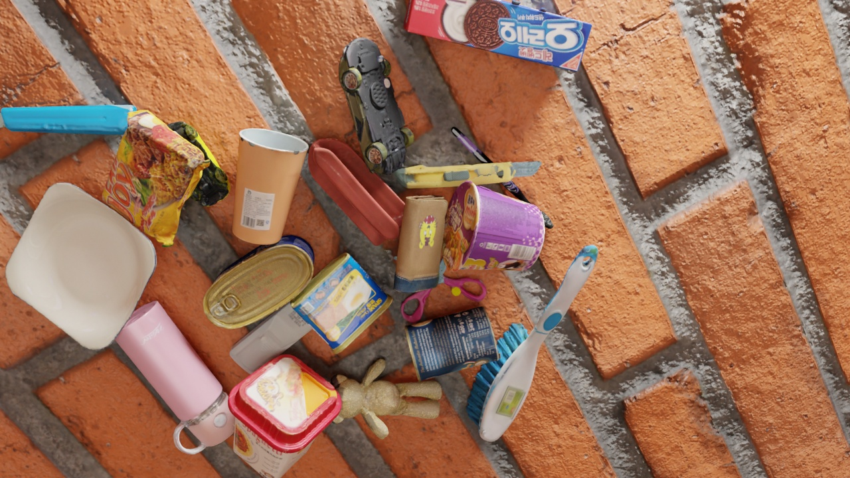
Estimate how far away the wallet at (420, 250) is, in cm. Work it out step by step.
Edge pixels: (425, 195), (416, 292)
Actual size across the view ≈ 11.9 cm
Apparent size = √((425 - 416)² + (292 - 195)²) = 97 px
Focal length ≈ 610 px
Depth = focal length × actual size / apparent size = 610 × 11.9 / 97 = 74.8 cm
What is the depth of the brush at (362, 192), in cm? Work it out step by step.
Edge pixels: (313, 142), (399, 235)
Actual size across the view ≈ 15.1 cm
Apparent size = √((399 - 313)² + (235 - 142)²) = 127 px
Depth = focal length × actual size / apparent size = 610 × 15.1 / 127 = 72.5 cm
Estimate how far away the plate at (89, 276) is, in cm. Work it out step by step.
Edge pixels: (25, 229), (137, 304)
Actual size across the view ≈ 16.0 cm
Apparent size = √((137 - 25)² + (304 - 229)²) = 135 px
Depth = focal length × actual size / apparent size = 610 × 16.0 / 135 = 72.3 cm
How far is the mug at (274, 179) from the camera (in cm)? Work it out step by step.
Edge pixels: (274, 130), (266, 244)
Actual size across the view ≈ 13.5 cm
Apparent size = √((274 - 266)² + (244 - 130)²) = 114 px
Depth = focal length × actual size / apparent size = 610 × 13.5 / 114 = 72.2 cm
